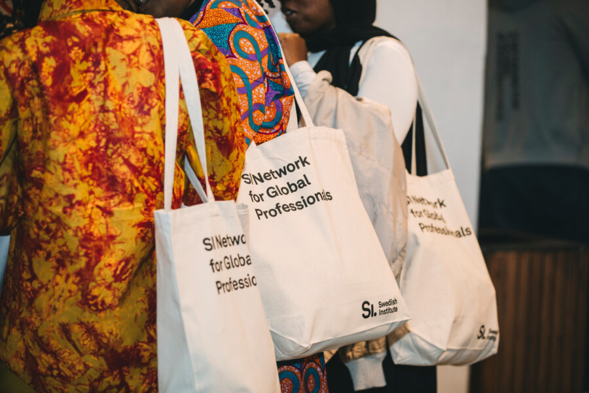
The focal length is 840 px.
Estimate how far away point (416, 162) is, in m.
2.403
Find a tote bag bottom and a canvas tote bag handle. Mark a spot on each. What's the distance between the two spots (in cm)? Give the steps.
Tote bag bottom: pixel (313, 348), depth ≈ 174.5 cm
Canvas tote bag handle: pixel (192, 99), depth ≈ 163.6 cm
Offset in the image plane ≈ 56.1 cm
Depth offset = 174.5 − 163.6 = 10.9 cm
Straight-line distance = √(offset in the image plane² + depth offset²) = √(56.1² + 10.9²) = 57.1 cm
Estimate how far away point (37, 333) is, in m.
1.586
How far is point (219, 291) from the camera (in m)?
1.585
